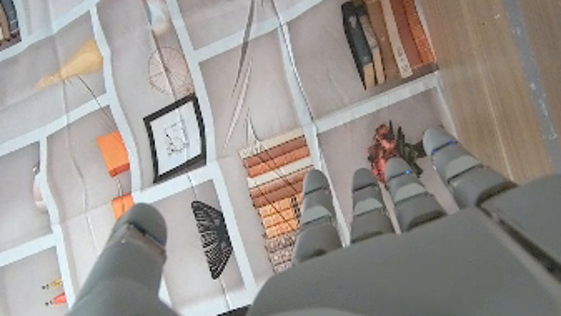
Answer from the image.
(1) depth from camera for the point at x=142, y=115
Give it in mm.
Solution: 628 millimetres
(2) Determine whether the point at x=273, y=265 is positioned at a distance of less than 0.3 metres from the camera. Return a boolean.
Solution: false
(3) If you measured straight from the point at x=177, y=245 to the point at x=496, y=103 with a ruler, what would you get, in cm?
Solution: 48.9 centimetres
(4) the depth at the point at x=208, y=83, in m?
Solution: 0.600 metres
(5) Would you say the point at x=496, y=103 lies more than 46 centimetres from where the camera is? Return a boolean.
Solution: false
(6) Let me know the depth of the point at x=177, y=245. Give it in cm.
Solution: 60.7 centimetres
